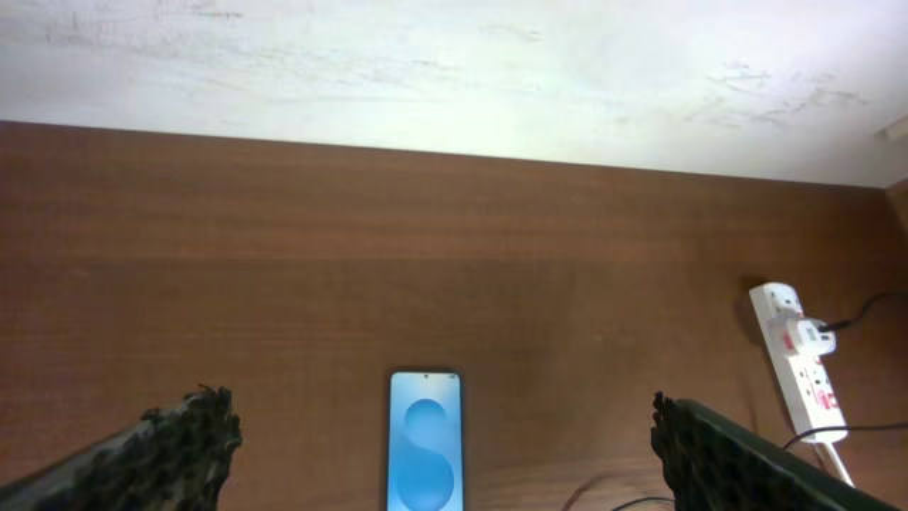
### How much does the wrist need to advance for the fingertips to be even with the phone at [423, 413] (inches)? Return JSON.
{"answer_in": 10.8}

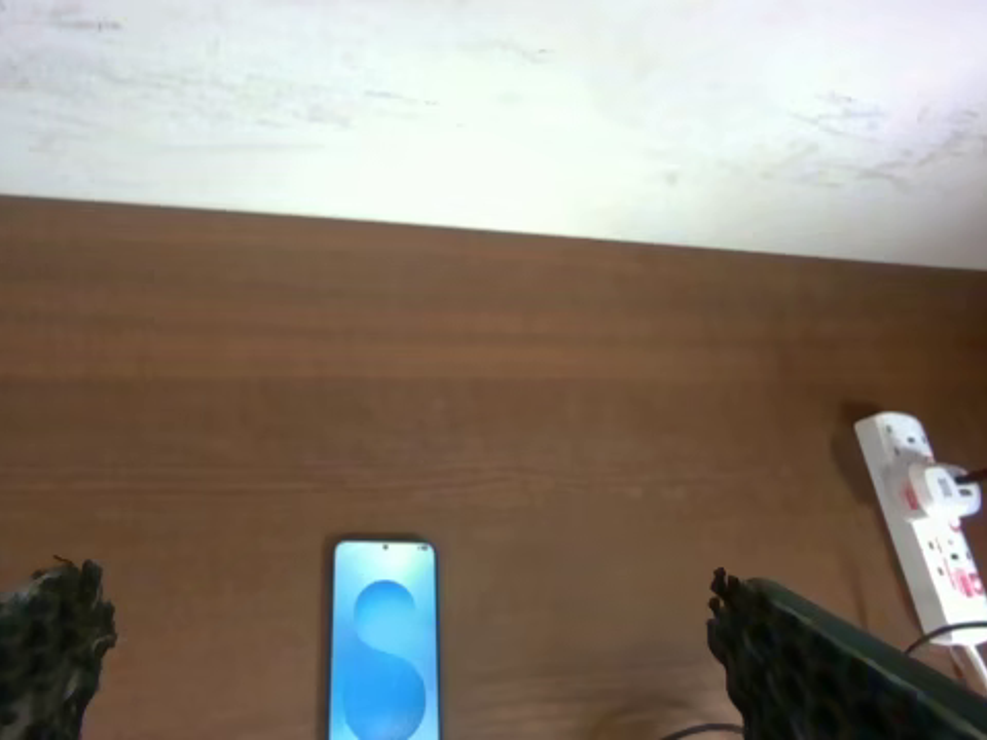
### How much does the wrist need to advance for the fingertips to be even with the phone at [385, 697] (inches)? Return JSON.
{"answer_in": 9.0}

